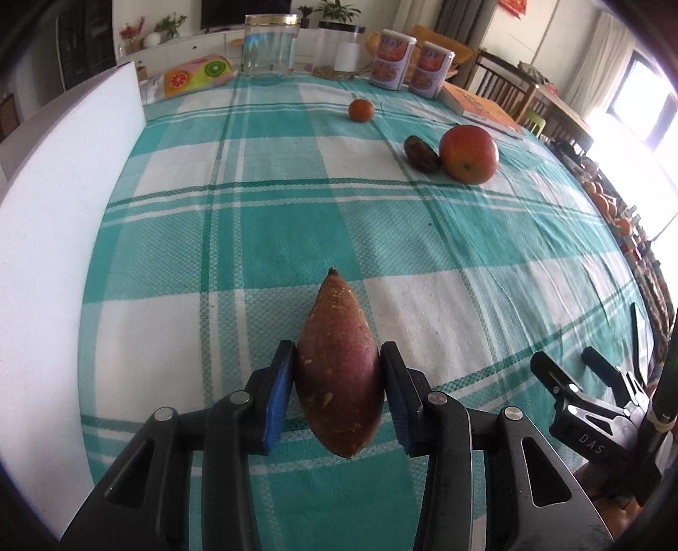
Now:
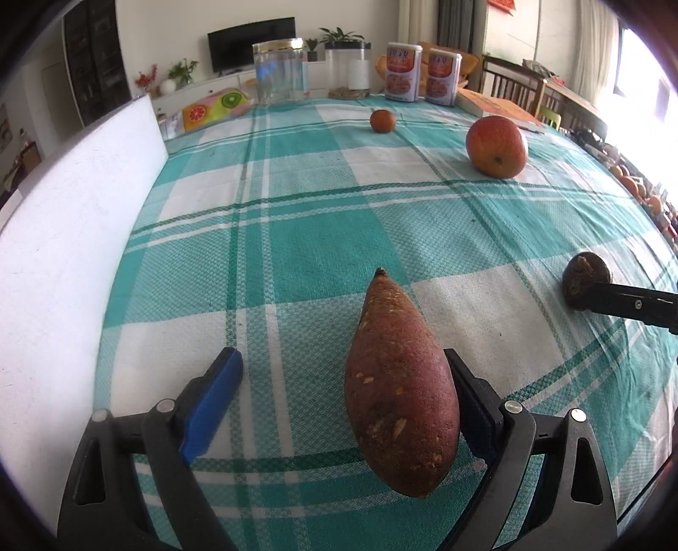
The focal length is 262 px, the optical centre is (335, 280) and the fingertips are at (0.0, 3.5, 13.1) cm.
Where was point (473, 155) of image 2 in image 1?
[444, 158]
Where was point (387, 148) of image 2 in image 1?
[361, 139]
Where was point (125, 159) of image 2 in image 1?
[106, 131]
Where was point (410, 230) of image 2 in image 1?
[369, 228]
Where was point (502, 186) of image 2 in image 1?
[465, 191]
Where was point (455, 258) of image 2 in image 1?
[406, 259]
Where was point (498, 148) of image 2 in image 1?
[469, 157]
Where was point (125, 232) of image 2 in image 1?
[101, 205]
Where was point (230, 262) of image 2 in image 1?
[204, 246]
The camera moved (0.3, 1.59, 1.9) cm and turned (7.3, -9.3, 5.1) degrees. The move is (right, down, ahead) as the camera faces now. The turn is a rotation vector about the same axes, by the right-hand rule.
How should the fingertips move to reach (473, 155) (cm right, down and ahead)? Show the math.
Same point in image 1: (444, 158)
Lens distortion: too large to triangulate
Estimated depth ≈ 21.2 cm
Right of the camera ≈ 13.7 cm
Down from the camera ≈ -12.4 cm
From the fingertips = (right, down, depth) − fingertips = (13.7, -12.4, 21.2) − (0.0, 3.5, 13.1) = (13.7, -15.9, 8.1) cm
Is that point where the fingertips would close? no
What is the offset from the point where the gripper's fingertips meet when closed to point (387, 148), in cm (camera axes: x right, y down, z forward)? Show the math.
Same point in image 1: (361, 139)
Lens distortion: large, but it mostly cancels out here
Without the rotation = (361, 139) rotated by (-7.3, 9.3, -5.1) degrees = (391, 173)
Parallax in y = 173 − 148 = 25 px
Pixels from centre = 173 − 280 = -107 px
Depth = (focal length × move down − pixels from centre × move ahead) / parallax = (262 × 1.59 − (-107) × 1.9) / 25 = (416.58 − (-203.3)) / 25 = 619.88 / 25 = 24.8 cm
Right of the camera ≈ 5.5 cm
Down from the camera ≈ -14.0 cm
From the fingertips = (right, down, depth) − fingertips = (5.5, -14.0, 24.8) − (0.0, 3.5, 13.1) = (5.5, -17.5, 11.7) cm
Is that point where the fingertips would close? no
